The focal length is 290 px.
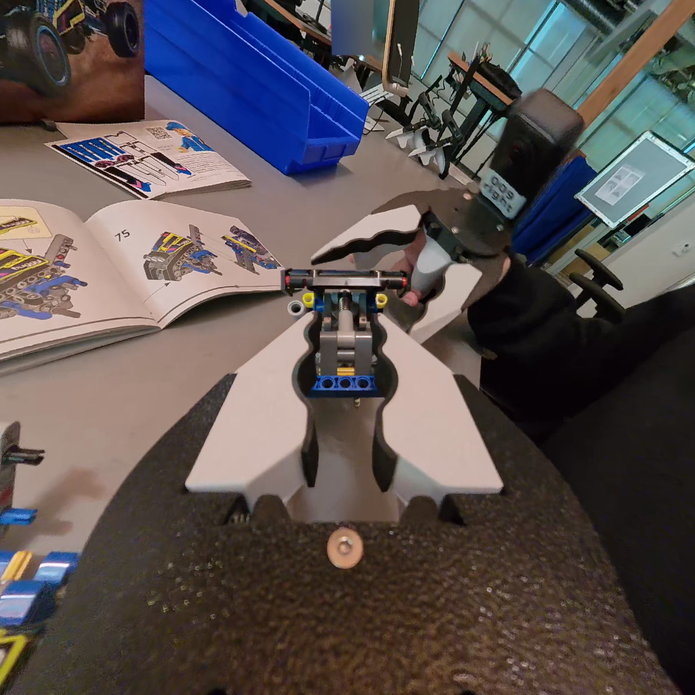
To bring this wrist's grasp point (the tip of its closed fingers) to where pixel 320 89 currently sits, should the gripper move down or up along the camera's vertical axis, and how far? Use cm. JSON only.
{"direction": "up", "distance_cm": 42.5}

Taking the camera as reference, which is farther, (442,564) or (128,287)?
(128,287)

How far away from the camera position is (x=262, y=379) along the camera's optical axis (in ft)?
0.305

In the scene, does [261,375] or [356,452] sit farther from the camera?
[356,452]

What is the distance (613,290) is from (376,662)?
4408 millimetres

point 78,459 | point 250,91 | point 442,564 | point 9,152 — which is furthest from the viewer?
point 250,91

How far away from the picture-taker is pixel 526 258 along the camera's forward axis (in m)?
2.505

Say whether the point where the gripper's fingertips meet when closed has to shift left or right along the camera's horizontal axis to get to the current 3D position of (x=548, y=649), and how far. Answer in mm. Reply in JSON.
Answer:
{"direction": "right", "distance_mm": 27}

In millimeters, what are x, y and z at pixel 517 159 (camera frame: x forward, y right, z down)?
(202, 117, -130)

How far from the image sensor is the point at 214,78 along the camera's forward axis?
37.1 cm

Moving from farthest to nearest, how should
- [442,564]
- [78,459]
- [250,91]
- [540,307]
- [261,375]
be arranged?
[250,91], [540,307], [78,459], [261,375], [442,564]

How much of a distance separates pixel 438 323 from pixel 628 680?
0.631 ft

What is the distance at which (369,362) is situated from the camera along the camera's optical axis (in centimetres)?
13.5

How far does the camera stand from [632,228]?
4300 millimetres

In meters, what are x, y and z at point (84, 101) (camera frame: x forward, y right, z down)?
(0.261, -0.235, -0.220)

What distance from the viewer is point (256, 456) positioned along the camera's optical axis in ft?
0.227

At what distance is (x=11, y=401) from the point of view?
13.3 centimetres

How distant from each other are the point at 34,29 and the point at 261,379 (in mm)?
330

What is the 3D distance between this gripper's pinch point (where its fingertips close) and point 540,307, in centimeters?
27.6

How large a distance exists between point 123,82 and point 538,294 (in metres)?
0.472

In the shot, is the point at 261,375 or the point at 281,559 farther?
the point at 261,375

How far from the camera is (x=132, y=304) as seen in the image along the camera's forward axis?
18.0 cm

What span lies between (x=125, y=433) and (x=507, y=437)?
16.9 cm

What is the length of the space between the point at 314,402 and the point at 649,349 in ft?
1.124

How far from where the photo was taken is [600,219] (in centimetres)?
142.4

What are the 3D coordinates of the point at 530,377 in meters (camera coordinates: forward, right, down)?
(0.359, 0.226, 0.037)

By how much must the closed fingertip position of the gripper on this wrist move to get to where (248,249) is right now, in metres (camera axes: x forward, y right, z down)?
(0.115, -0.091, -0.076)
